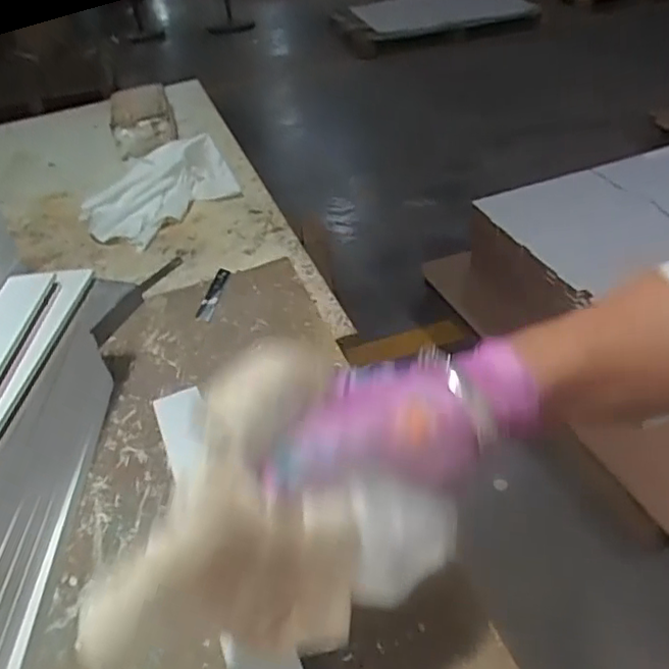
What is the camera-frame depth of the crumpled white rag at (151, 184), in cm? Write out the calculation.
Opposite edges: (89, 233), (222, 155)
True size across the view ≈ 22.4 cm
Size in the image = √((222 − 89)² + (233 − 155)²) = 154 px
Focal length ≈ 640 px
Depth = focal length × true size / size in the image = 640 × 22.4 / 154 = 93.1 cm
